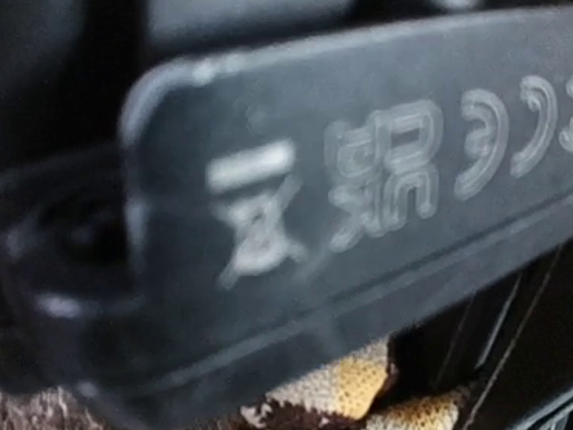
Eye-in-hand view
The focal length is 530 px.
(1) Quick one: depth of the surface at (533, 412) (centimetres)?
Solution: Approx. 7.8 centimetres
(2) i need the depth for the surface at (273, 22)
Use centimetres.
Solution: Approx. 2.4 centimetres
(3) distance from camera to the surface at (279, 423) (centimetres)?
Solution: Approx. 8.2 centimetres
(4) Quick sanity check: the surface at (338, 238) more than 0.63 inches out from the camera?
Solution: Yes
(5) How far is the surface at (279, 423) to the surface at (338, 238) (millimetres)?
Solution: Approx. 65 millimetres
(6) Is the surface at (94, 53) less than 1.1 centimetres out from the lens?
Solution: No
